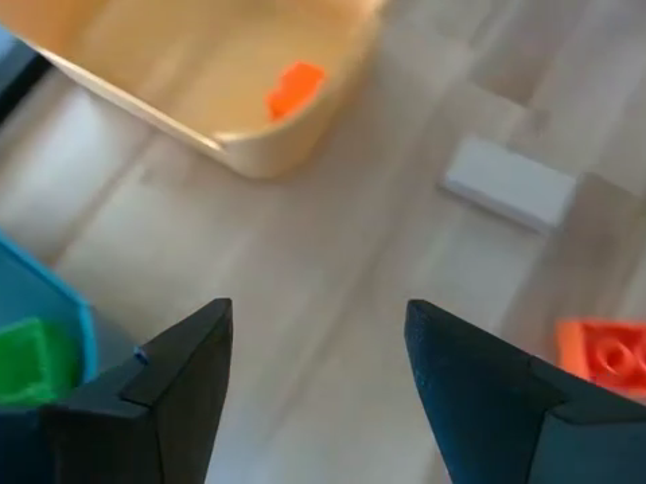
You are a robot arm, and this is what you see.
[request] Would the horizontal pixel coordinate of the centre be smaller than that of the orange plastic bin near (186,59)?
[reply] no
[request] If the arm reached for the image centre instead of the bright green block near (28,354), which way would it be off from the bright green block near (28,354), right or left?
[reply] right
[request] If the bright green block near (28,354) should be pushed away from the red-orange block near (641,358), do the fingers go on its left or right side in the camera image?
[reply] right
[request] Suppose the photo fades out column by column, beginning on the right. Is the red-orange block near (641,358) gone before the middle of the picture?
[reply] yes
